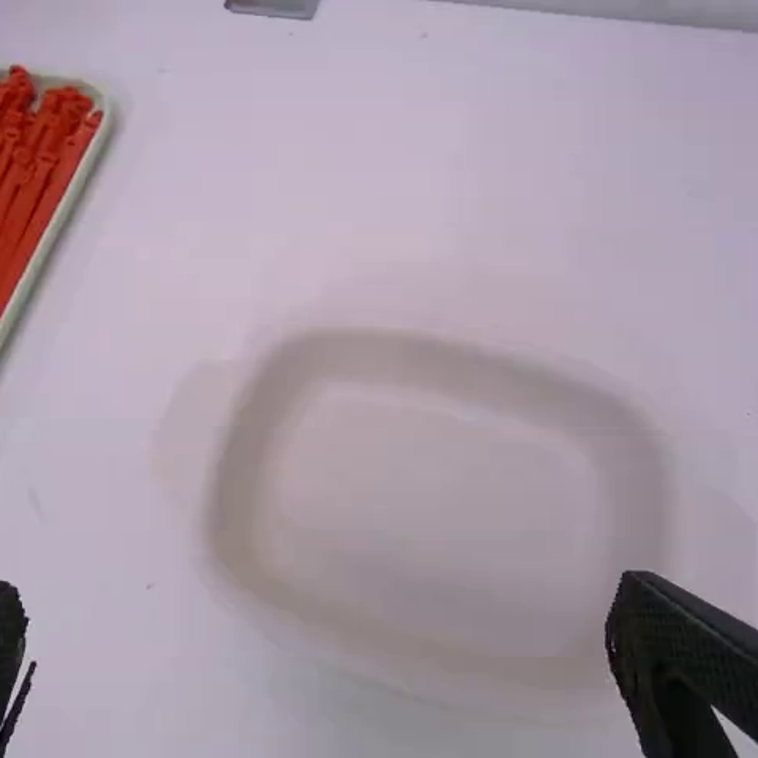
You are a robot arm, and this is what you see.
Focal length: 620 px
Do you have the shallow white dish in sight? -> yes
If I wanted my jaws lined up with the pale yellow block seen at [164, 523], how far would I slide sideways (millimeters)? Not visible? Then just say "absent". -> absent
